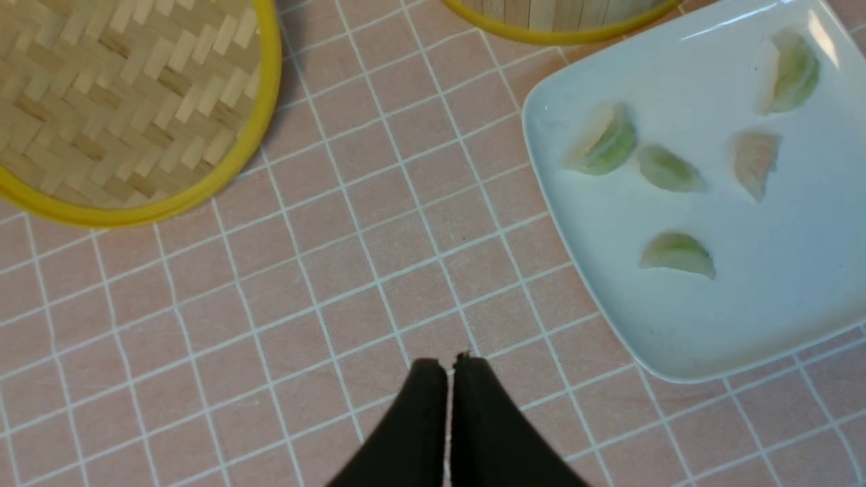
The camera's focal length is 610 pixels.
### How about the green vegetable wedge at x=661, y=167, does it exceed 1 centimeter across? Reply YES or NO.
YES

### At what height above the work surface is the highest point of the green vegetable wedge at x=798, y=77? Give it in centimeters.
2.7 centimeters

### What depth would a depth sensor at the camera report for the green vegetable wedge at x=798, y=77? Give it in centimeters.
41.7 centimeters

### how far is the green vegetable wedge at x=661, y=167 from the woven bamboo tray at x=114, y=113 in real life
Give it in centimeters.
40.9 centimeters

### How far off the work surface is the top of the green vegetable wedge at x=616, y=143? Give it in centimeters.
2.4 centimeters

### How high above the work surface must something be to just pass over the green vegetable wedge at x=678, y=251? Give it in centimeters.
1.8 centimeters

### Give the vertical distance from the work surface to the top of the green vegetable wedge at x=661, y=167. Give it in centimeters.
1.7 centimeters

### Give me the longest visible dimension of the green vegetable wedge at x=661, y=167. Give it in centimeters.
5.0 centimeters

